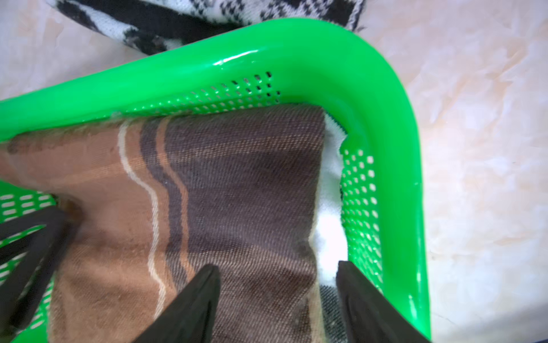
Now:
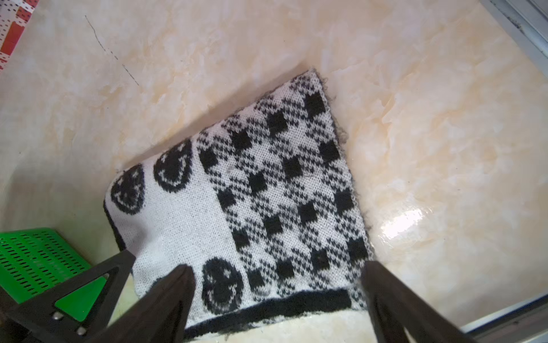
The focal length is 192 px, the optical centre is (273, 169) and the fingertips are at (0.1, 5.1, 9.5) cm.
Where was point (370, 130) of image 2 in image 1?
[479, 88]
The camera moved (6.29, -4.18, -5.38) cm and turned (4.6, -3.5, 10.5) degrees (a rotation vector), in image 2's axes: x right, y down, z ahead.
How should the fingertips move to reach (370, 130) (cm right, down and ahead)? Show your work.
In image 1: (479, 88)
Lens distortion: small
Corrected for the turn = (479, 88) rotated by (-4.6, 3.5, -10.5) degrees = (479, 63)
Parallax in x = 479 − 370 = 109 px
Pixels from centre = 479 − 273 = 206 px
Depth = (focal length × move right − pixels from centre × move ahead) / parallax = (192 × 6.29 − 206 × (-5.38)) / 109 = (1207.68 − (-1108.28)) / 109 = 2315.96 / 109 = 21.2 cm
Right of the camera ≈ 10.6 cm
Down from the camera ≈ -4.1 cm
Offset = (right, down, depth) − fingertips = (10.6, -4.1, 21.2) − (0.1, 5.1, 9.5) = (10.5, -9.2, 11.7) cm
Between the fingers? no
